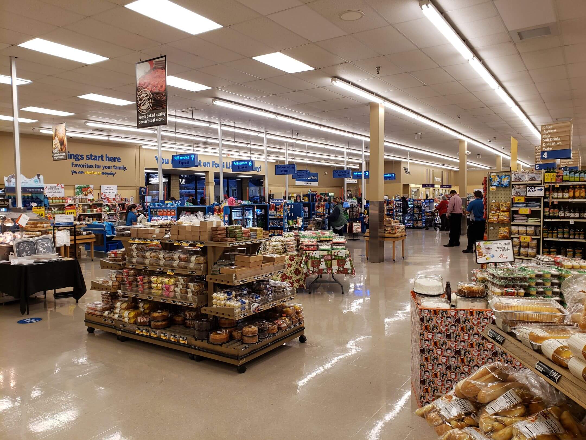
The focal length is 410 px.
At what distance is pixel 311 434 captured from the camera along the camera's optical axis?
115 inches

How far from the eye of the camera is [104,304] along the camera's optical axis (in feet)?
17.5

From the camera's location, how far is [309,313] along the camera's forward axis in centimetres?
602

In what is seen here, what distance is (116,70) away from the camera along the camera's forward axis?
7.64 metres

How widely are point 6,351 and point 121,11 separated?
4352 millimetres

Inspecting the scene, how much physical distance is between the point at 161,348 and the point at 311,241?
3241 mm

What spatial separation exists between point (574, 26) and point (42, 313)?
8.95 m

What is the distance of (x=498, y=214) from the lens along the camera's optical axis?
25.8 feet

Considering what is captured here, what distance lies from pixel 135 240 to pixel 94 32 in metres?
3.21

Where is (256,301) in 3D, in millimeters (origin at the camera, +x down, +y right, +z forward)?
(884, -391, 4387)

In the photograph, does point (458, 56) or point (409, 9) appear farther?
point (458, 56)

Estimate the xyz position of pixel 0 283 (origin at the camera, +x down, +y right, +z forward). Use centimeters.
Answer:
(98, -457, 634)

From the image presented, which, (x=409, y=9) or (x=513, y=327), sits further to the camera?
(x=409, y=9)

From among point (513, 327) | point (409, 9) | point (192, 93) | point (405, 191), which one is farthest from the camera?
point (405, 191)

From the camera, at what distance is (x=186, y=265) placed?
4.62m

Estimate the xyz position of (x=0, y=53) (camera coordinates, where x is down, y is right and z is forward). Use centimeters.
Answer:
(-273, -480, 666)

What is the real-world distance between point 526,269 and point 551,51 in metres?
5.09

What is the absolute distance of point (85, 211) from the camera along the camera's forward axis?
15102mm

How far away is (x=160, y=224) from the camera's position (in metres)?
5.54

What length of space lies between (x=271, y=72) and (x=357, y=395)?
6274 mm

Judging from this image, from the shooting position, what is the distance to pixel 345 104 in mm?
10664

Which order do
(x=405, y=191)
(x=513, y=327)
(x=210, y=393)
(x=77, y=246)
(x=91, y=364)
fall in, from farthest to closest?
(x=405, y=191), (x=77, y=246), (x=91, y=364), (x=210, y=393), (x=513, y=327)

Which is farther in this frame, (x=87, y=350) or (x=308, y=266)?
(x=308, y=266)
